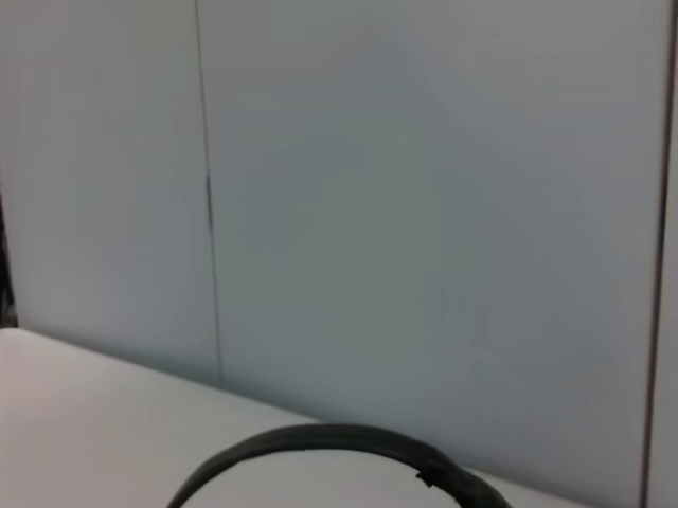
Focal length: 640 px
Question: Which sits in front relative to the camera, point (x=103, y=306) or point (x=485, y=130)?
Answer: Point (x=485, y=130).

Question: I'd like the distance from the camera to point (x=301, y=125).
Answer: About 54 cm.

Question: Please tell me the depth of point (x=138, y=28) as seen from the camera.
Answer: About 63 cm.

Question: For the log: distance between point (x=138, y=28) and point (x=139, y=79)?
Answer: About 5 cm.

